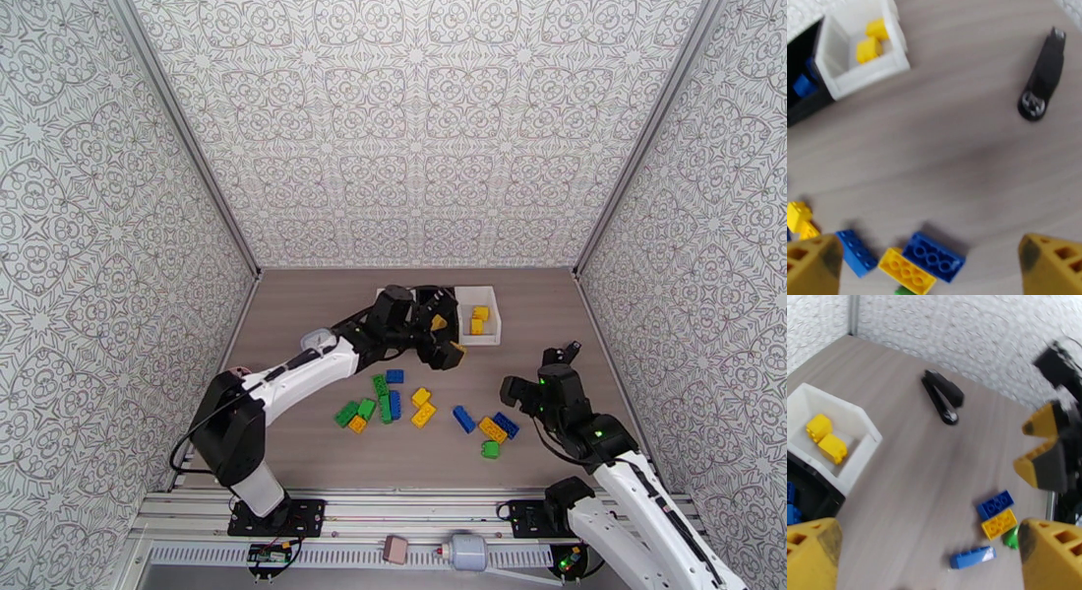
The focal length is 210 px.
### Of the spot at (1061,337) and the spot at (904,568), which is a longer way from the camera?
The spot at (1061,337)

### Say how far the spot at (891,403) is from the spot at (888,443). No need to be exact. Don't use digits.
Ten centimetres

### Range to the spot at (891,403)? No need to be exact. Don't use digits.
Forty-two centimetres

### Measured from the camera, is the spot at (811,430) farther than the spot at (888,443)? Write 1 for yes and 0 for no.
0

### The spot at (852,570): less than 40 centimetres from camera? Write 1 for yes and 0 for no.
1

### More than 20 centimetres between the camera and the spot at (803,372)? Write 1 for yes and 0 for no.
1

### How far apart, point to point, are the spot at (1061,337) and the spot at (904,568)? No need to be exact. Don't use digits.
Sixty-three centimetres

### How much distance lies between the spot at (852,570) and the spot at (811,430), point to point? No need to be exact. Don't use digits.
Twenty-four centimetres

